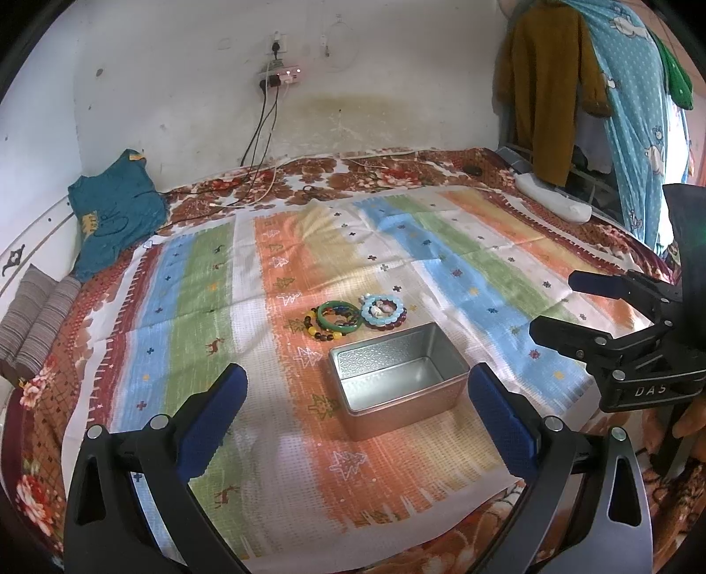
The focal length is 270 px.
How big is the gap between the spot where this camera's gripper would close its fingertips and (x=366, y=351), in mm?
199

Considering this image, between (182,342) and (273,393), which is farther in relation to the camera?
(182,342)

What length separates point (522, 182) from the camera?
3.283 feet

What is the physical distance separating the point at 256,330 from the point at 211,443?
1.172 ft

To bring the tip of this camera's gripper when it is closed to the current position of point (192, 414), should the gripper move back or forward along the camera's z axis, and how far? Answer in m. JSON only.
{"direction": "back", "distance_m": 0.060}

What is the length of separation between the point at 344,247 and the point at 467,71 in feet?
3.968

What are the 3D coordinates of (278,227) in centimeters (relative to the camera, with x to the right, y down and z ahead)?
(-21.4, -17.2, 69.2)

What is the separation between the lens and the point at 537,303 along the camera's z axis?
45.6cm

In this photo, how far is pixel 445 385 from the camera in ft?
0.865

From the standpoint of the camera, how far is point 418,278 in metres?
0.510

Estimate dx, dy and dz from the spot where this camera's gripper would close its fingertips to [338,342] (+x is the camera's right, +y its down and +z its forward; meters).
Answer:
(-0.030, 0.043, 0.275)

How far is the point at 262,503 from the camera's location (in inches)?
7.88

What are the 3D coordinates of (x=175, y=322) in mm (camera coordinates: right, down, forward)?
(-327, 57, 406)

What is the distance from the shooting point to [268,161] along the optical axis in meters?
1.014

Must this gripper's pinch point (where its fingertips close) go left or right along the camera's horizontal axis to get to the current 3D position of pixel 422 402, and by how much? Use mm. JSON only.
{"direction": "right", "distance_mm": 68}

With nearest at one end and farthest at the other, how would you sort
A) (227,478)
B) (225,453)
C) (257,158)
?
(227,478), (225,453), (257,158)

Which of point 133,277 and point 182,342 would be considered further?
point 133,277

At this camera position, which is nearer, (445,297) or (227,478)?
(227,478)

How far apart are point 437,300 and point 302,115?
0.951 metres

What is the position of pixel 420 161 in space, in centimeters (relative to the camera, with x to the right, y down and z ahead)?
(28.5, -58.9, 111.0)

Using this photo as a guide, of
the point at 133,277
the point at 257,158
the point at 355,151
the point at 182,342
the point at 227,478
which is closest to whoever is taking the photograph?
the point at 227,478

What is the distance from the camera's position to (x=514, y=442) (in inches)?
2.60

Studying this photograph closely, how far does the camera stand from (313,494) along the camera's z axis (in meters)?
0.215

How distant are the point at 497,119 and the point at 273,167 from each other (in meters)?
1.227

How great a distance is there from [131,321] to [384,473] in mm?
535

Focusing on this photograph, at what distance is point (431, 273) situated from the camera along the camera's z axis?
53.0 cm

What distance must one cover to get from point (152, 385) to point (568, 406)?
615 millimetres
